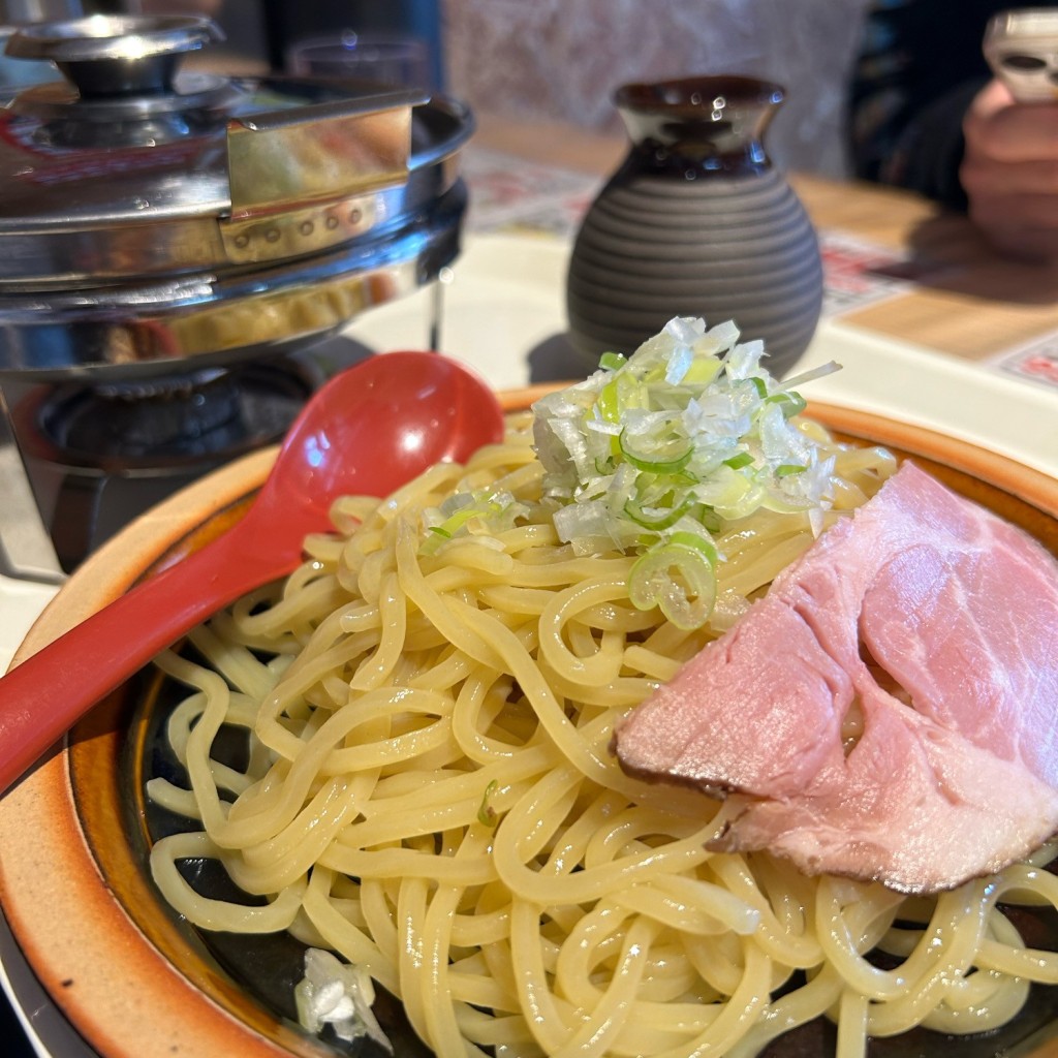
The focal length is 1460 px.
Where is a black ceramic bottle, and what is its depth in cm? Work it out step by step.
Position in the image: (696, 226)
Edge pixels: (686, 315), (713, 76)
Size in pixels = sqrt((713 - 686)**2 + (315 - 76)**2) = 241 px
Real size ~ 7.9 cm
Depth = focal length * real size / size in pixels = 1460 * 7.9 / 241 = 47.9 cm
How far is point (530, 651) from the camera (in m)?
0.36
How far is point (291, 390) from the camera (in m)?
0.52
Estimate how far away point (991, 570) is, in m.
0.35
